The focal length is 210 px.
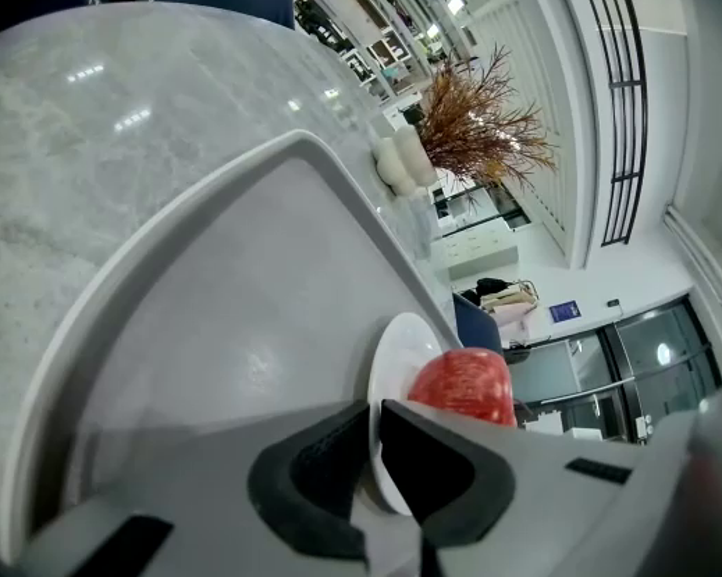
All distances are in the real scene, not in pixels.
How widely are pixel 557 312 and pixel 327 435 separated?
316.1cm

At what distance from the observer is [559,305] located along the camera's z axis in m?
2.03

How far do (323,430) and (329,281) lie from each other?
0.09 m

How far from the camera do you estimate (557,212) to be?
2.16 metres

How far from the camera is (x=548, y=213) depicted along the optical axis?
2369 mm

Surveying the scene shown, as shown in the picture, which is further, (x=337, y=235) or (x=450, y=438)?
(x=337, y=235)

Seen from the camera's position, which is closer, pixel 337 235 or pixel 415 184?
pixel 337 235

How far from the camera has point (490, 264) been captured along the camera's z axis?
110.13 inches

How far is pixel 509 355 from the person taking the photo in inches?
82.25

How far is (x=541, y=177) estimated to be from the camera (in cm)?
224.3

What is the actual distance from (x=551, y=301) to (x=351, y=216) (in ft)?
10.32

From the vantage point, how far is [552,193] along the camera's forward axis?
6.942ft

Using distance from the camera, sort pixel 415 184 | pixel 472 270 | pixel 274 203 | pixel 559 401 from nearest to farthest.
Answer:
pixel 274 203 → pixel 415 184 → pixel 559 401 → pixel 472 270

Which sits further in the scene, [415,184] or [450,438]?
[415,184]

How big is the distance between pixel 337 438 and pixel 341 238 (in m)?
0.13

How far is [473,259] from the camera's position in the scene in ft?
9.11

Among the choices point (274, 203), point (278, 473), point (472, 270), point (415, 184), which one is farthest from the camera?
point (472, 270)

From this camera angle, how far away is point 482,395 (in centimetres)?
10.8

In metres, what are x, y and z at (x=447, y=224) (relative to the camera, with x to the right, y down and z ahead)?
(1.486, -1.133, 3.419)

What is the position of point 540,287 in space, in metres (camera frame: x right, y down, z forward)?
(2.414, -0.050, 2.286)

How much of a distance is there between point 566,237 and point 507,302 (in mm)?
1311

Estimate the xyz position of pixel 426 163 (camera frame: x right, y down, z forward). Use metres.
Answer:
(0.096, -0.190, 0.284)

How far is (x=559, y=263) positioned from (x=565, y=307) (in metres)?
0.69
